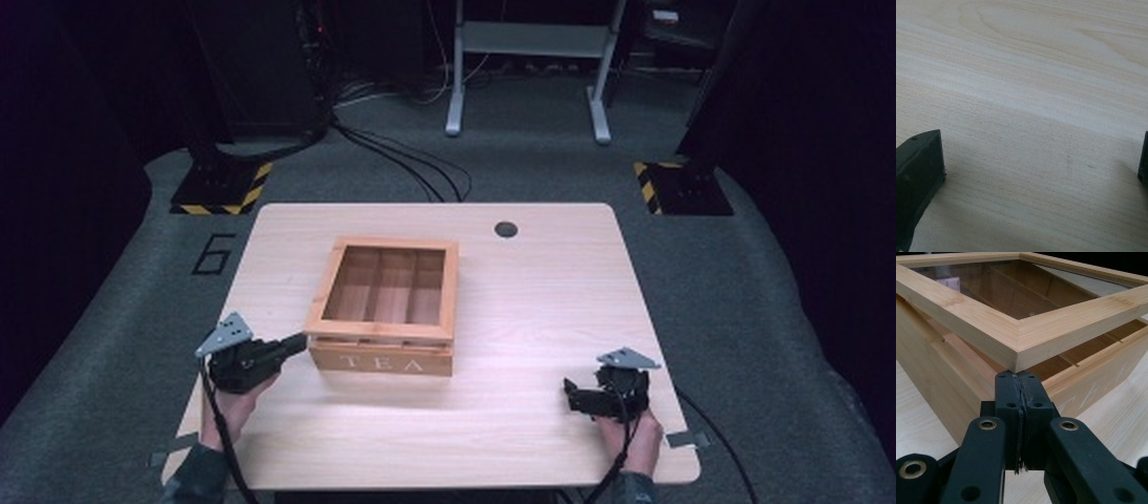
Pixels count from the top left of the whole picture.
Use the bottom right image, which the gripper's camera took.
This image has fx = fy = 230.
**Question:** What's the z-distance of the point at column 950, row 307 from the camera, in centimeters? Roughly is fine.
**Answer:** Approximately 13 cm.

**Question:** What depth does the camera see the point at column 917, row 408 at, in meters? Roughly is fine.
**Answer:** The camera is 0.20 m from the point at column 917, row 408.

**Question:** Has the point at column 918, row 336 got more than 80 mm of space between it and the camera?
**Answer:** Yes.

